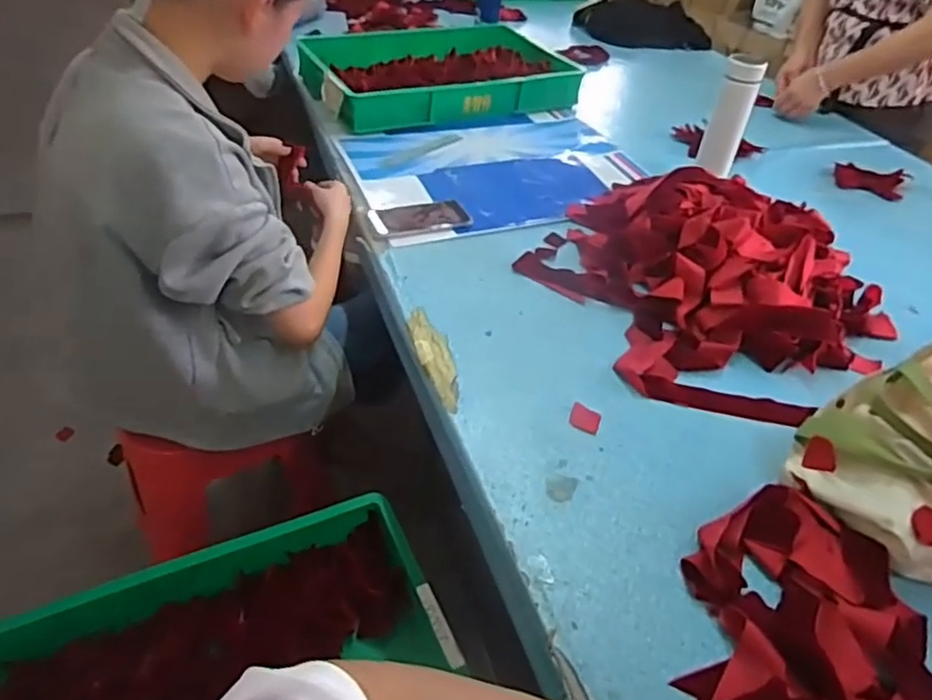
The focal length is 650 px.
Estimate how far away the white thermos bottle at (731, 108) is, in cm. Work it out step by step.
Edge pixels: (749, 55), (709, 173)
Physical span across the line of sight ≈ 22.5 cm
Span in pixels = √((749 − 709)² + (173 − 55)²) = 125 px
Depth = focal length × physical span / span in pixels = 650 × 22.5 / 125 = 117.0 cm
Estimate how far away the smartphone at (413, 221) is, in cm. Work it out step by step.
Edge pixels: (372, 225), (467, 213)
Physical span across the line of sight ≈ 15.4 cm
Span in pixels = √((467 − 372)² + (225 − 213)²) = 96 px
Depth = focal length × physical span / span in pixels = 650 × 15.4 / 96 = 104.3 cm
